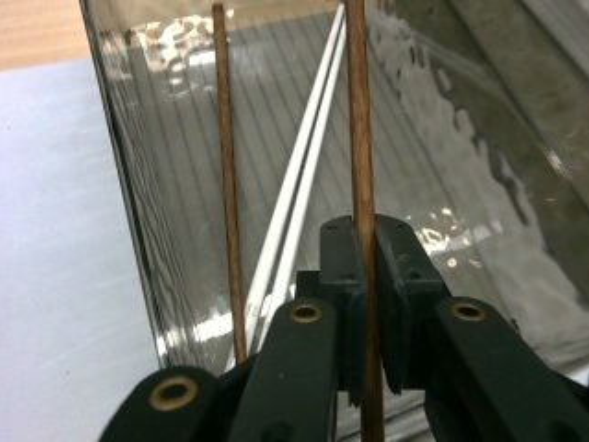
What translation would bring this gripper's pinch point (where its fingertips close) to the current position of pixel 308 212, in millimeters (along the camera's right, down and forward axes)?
(-12, -12, 100)

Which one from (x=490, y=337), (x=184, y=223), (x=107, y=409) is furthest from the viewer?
(x=184, y=223)

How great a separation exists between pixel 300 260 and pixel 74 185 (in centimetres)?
12.3

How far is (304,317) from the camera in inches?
2.84

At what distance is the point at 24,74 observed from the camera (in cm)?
24.2

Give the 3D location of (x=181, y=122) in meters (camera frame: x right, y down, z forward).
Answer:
(-0.063, -0.055, 0.231)

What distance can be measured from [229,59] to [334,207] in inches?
4.59

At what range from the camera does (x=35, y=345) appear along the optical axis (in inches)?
7.22

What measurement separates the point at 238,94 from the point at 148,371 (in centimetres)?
15.6

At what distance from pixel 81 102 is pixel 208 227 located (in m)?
0.107

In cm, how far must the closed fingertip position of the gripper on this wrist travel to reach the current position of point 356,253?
2.4

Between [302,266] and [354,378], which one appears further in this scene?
[302,266]

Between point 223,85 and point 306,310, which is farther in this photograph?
point 223,85

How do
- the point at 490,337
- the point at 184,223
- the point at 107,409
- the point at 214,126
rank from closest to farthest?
the point at 490,337
the point at 107,409
the point at 184,223
the point at 214,126

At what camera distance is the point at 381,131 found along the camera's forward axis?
0.768 feet

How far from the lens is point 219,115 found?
0.232 metres

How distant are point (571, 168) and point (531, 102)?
0.039 m

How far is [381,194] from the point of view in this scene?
218mm

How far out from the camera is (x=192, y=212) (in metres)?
0.209

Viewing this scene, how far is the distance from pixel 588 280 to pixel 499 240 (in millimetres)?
47

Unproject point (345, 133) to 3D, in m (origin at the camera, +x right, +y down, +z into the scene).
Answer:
(0.030, -0.051, 0.232)

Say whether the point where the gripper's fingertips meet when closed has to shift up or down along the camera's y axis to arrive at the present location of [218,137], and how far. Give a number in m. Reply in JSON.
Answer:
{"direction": "up", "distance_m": 0.054}

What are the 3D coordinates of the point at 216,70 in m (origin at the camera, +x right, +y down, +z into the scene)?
(-0.047, -0.090, 0.245)

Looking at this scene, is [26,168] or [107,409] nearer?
[107,409]

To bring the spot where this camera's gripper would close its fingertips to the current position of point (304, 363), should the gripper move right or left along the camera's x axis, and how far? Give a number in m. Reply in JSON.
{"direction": "left", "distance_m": 0.018}

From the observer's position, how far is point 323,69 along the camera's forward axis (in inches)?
9.72

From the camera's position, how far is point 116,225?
20.7 cm
